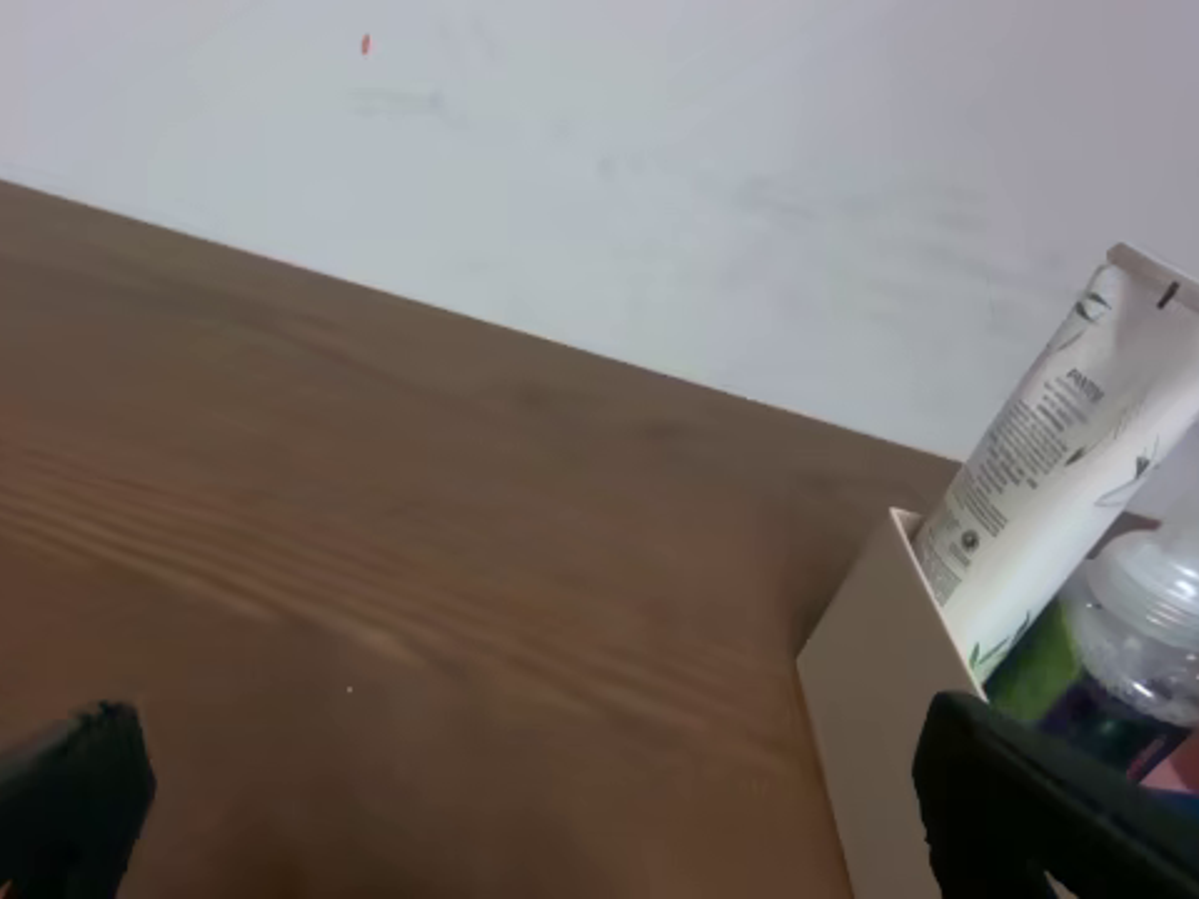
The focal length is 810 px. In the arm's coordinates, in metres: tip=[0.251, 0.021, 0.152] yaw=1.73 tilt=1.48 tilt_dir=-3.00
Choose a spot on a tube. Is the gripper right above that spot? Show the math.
Tube: at (1152, 340)
Where the gripper would land: below the image
Offset right in the image ≈ 0.197 m
Offset up in the image ≈ 0.167 m
Image right, in the arm's axes = (cos(yaw), sin(yaw)) = (cos(1.73), sin(1.73)) = (-0.159, 0.987)
Image up, in the arm's axes = (-sin(yaw), cos(yaw)) = (-0.987, -0.159)
Move = offset right × image right + offset up × image up = 0.197 × (-0.159, 0.987) + 0.167 × (-0.987, -0.159) = (-0.196, 0.168) m
New position = tip + move = (0.251, 0.021) + (-0.196, 0.168) = (0.055, 0.189) m
Length of the move = √((-0.196)² + 0.168²) = 0.258 m
Lined up (within 0.02 m)? 0.258 ≥ 0.02, so no
